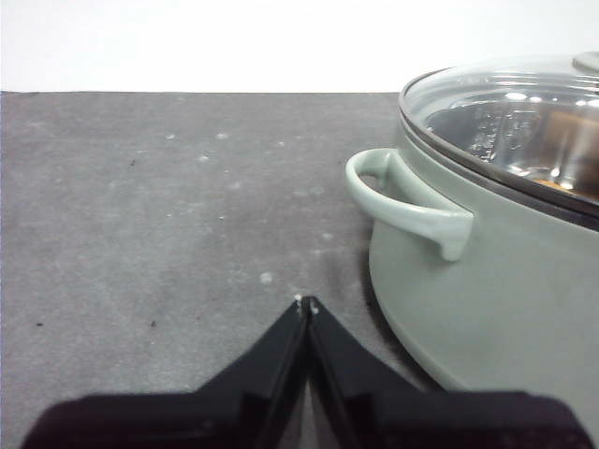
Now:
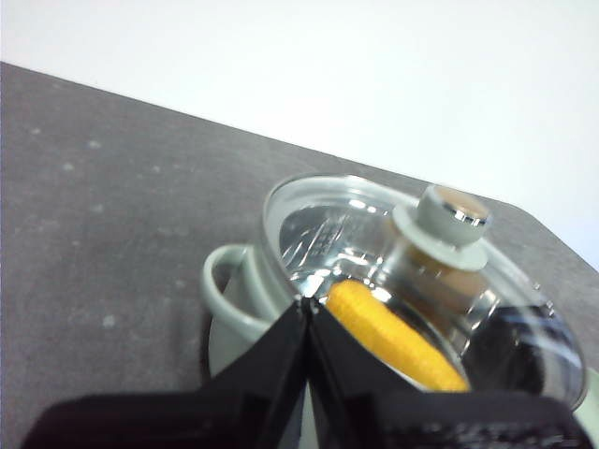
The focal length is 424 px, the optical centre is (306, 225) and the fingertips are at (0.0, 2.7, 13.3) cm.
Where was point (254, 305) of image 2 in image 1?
[416, 201]
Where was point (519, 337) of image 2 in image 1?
out of view
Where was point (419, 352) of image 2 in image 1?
out of view
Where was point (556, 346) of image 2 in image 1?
out of view
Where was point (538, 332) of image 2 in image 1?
out of view
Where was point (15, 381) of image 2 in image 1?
[190, 339]
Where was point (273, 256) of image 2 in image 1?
[429, 139]
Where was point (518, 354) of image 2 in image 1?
out of view
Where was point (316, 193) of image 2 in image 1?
[460, 92]
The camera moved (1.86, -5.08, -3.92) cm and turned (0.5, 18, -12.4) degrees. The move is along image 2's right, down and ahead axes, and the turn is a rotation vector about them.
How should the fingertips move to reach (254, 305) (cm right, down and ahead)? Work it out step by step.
Same point in image 1: (416, 201)
Lens distortion: small
Without the rotation = (416, 201) rotated by (-0.5, -18, 12.4) degrees = (283, 215)
Disparity in y = 215 − 305 = -90 px
Pixels from centre = 215 − 225 = -10 px
Depth = (focal length × move down − pixels from centre × move ahead) ÷ disparity = (424 × (-5.08) − (-10) × (-3.92)) ÷ (-90) = (-2153.92 − 39.2) ÷ (-90) = -2193.12 ÷ (-90) = 24.4 cm
Right of the camera = (x − centre x) × depth ÷ focal length = (254 − 306) × 24.4 ÷ 424 = -3.0 cm
Down from the camera = (y − centre y) × depth ÷ focal length = (305 − 225) × 24.4 ÷ 424 = 4.6 cm
Offset = (right, down, depth) − fingertips = (-3.0, 4.6, 24.4) − (0.0, 2.7, 13.3) = (-3.0, 1.9, 11.1) cm
Between the fingers? no
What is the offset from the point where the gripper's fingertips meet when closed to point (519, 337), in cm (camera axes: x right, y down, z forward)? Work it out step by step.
Same point in image 1: out of view, so can't triangulate
Depth by eye ≈ 33.4 cm
Right of the camera = (x − centre x) × depth ÷ focal length = (519 − 306) × 33.4 ÷ 424 = 16.8 cm
Down from the camera = (y − centre y) × depth ÷ focal length = (337 − 225) × 33.4 ÷ 424 = 8.8 cm
Offset = (right, down, depth) − fingertips = (16.8, 8.8, 33.4) − (0.0, 2.7, 13.3) = (16.8, 6.1, 20.1) cm
Between the fingers? no
